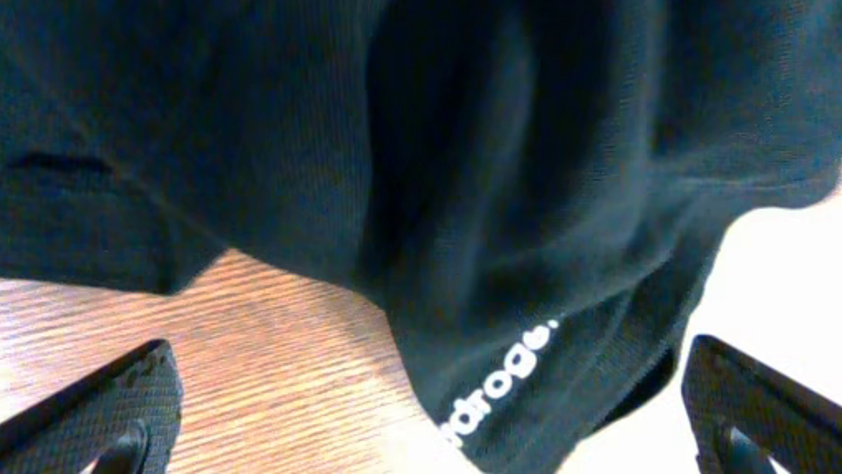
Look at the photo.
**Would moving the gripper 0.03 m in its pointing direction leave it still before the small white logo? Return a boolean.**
False

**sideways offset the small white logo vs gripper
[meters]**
0.009 m to the right.

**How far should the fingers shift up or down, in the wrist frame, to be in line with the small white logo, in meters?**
0.030 m down.

